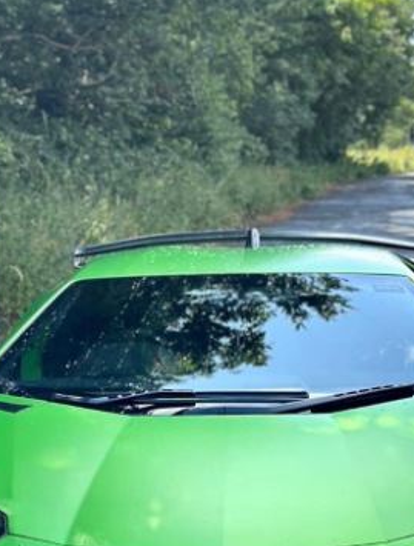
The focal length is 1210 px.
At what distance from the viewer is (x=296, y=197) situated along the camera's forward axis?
4073 centimetres

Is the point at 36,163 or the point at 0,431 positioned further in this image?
the point at 36,163

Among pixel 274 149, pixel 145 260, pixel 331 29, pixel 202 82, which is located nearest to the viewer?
pixel 145 260

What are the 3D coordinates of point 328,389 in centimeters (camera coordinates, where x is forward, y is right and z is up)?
(376, 38, -36)

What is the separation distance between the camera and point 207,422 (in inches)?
135

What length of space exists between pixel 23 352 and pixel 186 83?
71.9ft

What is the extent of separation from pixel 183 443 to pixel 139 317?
1057 mm

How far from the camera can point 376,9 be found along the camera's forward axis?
5646 centimetres

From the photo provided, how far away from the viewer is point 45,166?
19.2 metres

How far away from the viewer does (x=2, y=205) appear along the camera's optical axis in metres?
13.3

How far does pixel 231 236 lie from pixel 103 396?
1845 mm

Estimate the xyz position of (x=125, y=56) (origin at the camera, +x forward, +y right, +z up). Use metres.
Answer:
(23.36, -1.59, 4.22)

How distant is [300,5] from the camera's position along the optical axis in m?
40.2

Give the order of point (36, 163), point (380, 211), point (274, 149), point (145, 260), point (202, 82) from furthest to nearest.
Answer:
point (274, 149) > point (380, 211) > point (202, 82) > point (36, 163) > point (145, 260)

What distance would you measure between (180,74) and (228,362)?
71.4 ft

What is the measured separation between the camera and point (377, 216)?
31.8m

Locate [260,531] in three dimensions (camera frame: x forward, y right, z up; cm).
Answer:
(296, 13, -63)

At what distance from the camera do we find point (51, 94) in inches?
882

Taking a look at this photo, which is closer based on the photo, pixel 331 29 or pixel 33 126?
pixel 33 126

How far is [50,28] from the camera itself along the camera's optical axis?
68.8ft

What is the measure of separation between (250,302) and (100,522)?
143 centimetres

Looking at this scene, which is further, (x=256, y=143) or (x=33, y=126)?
(x=256, y=143)

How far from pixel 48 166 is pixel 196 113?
340 inches
